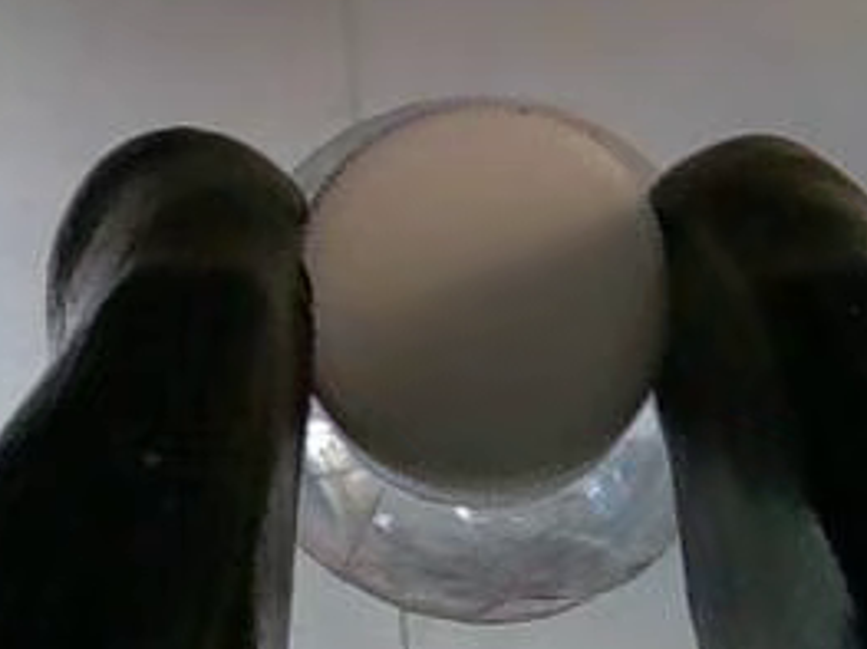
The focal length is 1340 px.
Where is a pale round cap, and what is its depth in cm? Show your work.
Location: (486, 261)
Edges: (480, 102), (494, 497)
Size in pixels = sqrt((494 - 480)^2 + (497 - 102)^2) = 395 px
True size ≈ 2.9 cm
Distance from the camera = focal length * true size / size in pixels = 1340 * 2.9 / 395 = 9.8 cm
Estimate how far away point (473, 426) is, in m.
0.09
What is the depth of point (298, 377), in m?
0.08
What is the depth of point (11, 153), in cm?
72.2
